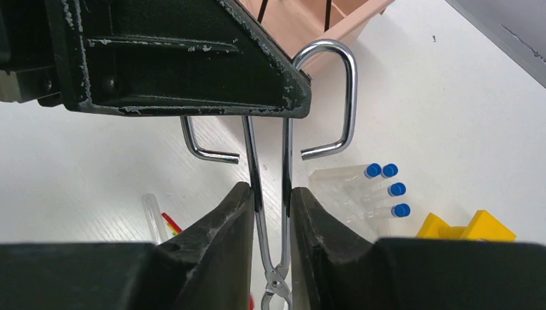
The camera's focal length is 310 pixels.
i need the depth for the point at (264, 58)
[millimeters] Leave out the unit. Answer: 115
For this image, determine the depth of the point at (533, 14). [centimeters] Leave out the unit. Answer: 43.7
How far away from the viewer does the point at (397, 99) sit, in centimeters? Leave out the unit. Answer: 42.3
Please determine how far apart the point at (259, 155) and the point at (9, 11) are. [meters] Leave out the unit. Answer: 0.301
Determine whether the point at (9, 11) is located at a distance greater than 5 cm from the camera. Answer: Yes.
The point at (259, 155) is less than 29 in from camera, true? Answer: Yes.
